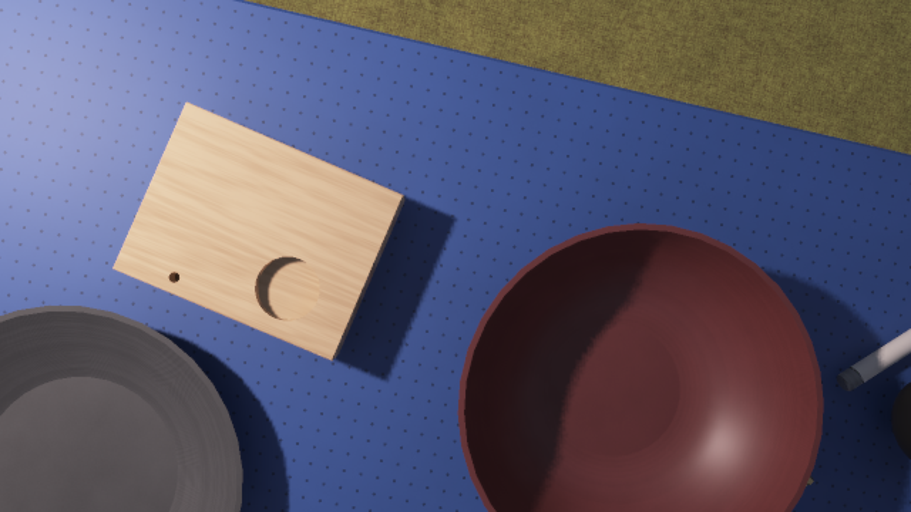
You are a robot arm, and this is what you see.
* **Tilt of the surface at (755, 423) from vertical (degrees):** 38
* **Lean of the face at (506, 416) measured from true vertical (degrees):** 47
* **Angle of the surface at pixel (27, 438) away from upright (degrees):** 90
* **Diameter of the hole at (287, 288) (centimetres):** 3.2
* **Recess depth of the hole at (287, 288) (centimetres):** 0.7
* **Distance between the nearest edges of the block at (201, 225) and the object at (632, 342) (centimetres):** 6.3
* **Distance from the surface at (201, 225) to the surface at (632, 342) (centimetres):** 23.4
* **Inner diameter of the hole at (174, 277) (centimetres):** 0.5
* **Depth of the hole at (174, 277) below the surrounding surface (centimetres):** 0.9
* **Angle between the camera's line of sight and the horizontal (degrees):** 87
